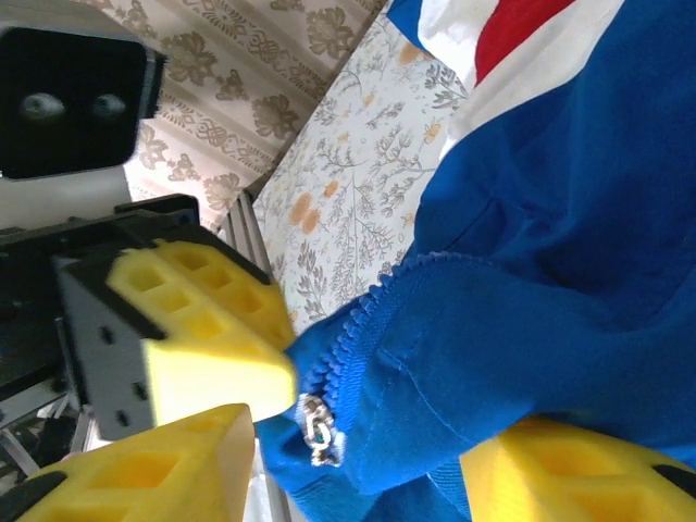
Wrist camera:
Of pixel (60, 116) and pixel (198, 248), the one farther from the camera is pixel (198, 248).
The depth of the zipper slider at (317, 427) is eleven centimetres.
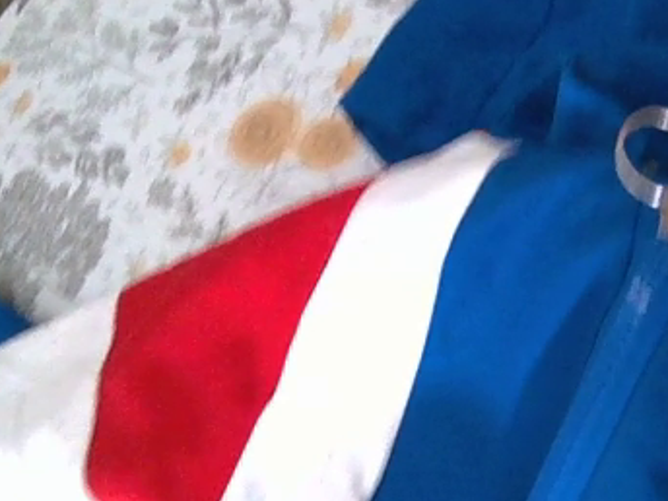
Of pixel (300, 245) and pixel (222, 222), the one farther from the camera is pixel (222, 222).
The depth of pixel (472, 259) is twenty centimetres.
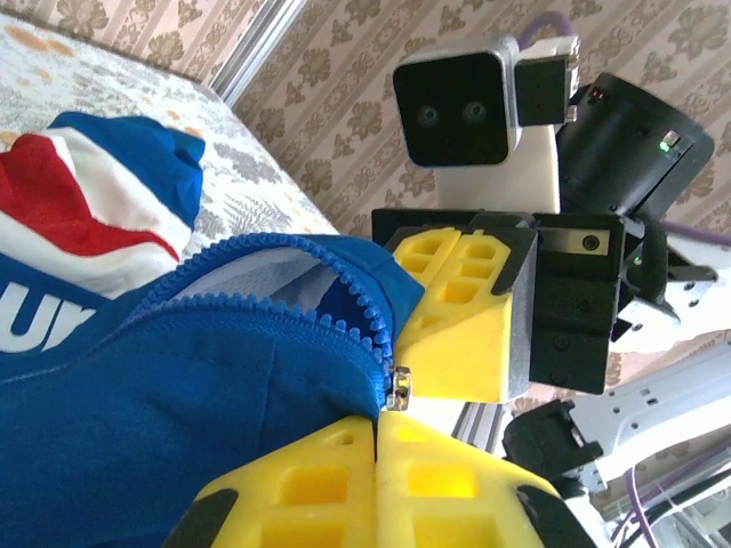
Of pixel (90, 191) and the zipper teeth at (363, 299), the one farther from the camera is pixel (90, 191).
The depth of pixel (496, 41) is fifteen centimetres.
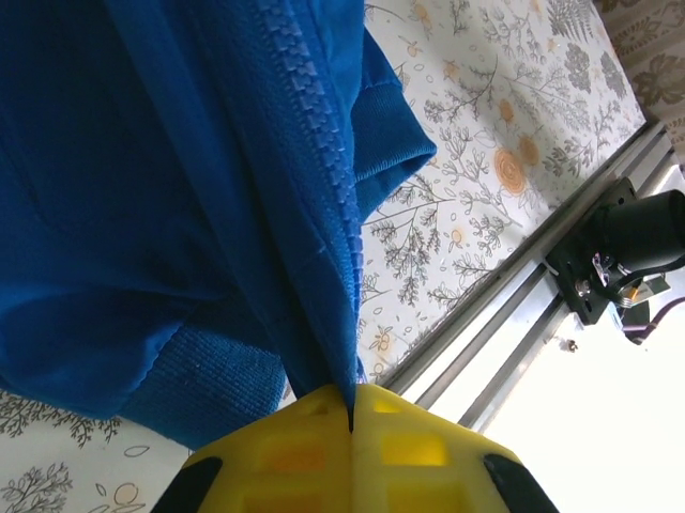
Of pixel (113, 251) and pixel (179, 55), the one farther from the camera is pixel (113, 251).
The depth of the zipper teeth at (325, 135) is nine centimetres.
